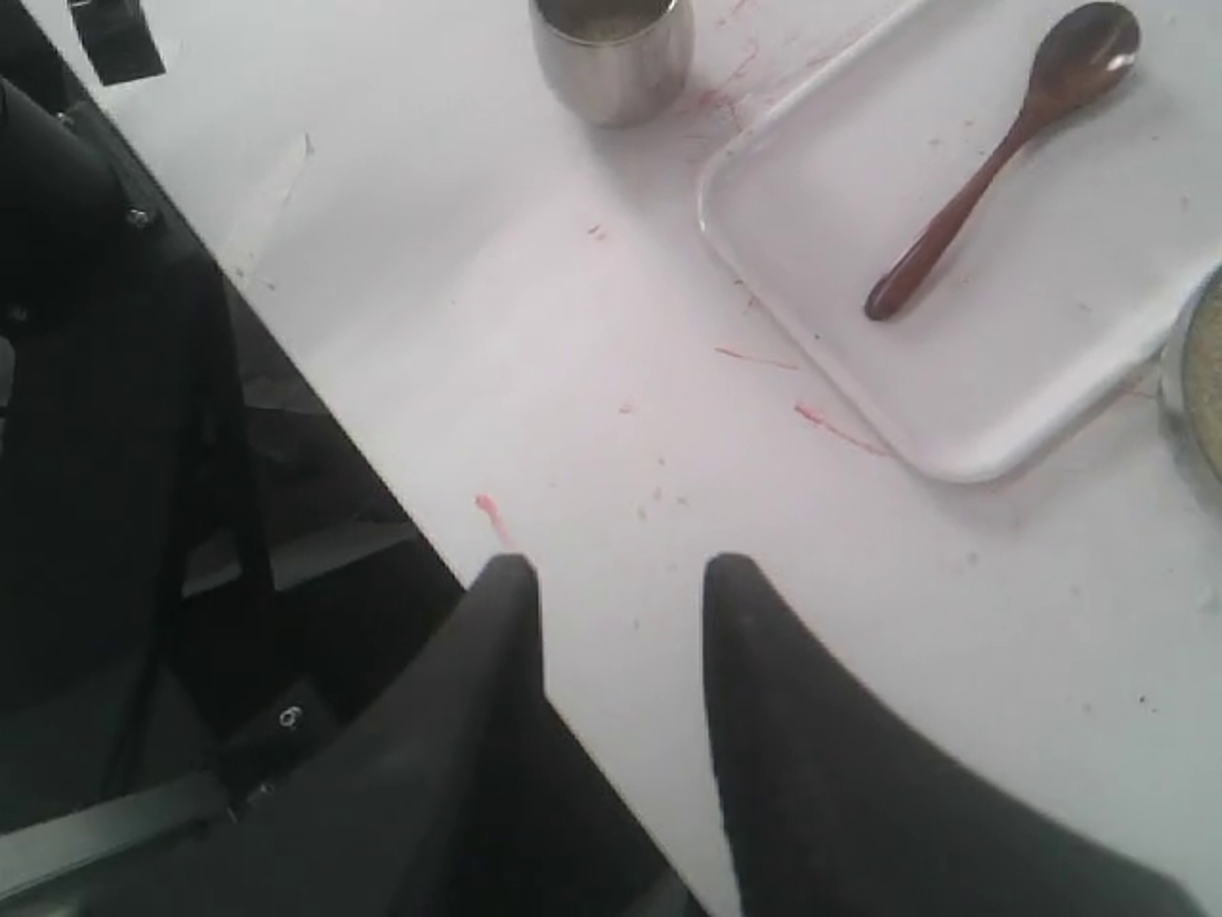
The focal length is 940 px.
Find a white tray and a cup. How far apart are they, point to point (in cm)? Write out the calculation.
White tray: pixel (1066, 277), depth ≈ 40.3 cm
Cup: pixel (613, 56), depth ≈ 38.5 cm
Offset across the image ≈ 21.1 cm
Depth offset = 40.3 - 38.5 = 1.8 cm
Total distance = √(offset across the image² + depth offset²) = √(21.1² + 1.8²) = 21.2 cm
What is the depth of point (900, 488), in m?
0.39
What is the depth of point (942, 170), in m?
0.43
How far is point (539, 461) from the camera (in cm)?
41.2
